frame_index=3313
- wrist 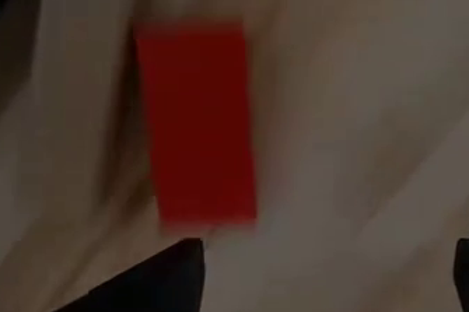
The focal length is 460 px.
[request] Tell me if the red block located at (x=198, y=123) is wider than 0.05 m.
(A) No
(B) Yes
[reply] (A)
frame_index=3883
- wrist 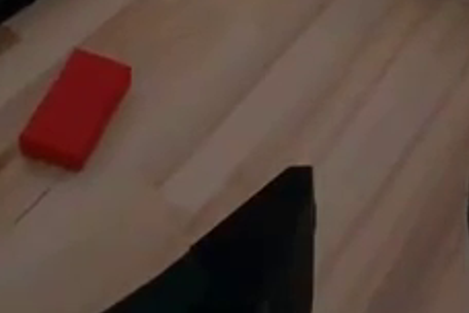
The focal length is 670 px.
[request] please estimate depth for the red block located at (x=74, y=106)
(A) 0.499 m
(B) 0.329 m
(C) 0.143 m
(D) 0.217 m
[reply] (B)
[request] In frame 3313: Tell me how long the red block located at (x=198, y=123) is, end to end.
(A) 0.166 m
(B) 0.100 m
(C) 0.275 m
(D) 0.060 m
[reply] (D)
